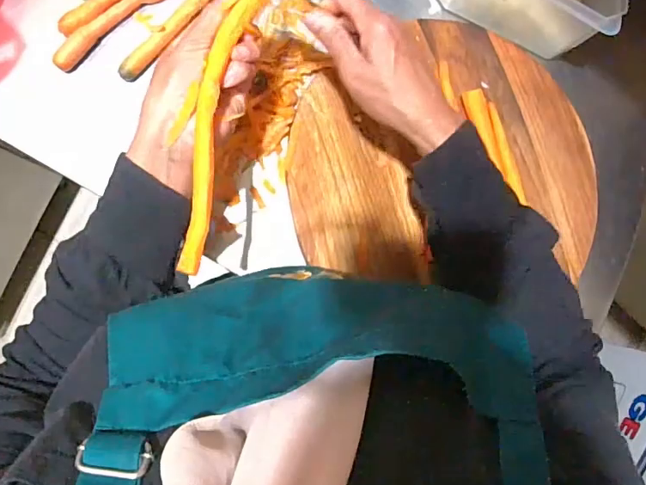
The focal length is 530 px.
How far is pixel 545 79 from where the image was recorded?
19.43 inches

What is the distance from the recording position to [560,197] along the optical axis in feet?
1.60

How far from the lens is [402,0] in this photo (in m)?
0.50

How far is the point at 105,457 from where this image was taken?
18.5 cm

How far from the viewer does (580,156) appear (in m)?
0.49

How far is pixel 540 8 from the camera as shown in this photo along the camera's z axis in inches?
17.37

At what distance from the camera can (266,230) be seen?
0.46m

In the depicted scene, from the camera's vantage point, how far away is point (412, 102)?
0.34 m

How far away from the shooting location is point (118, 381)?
0.23m
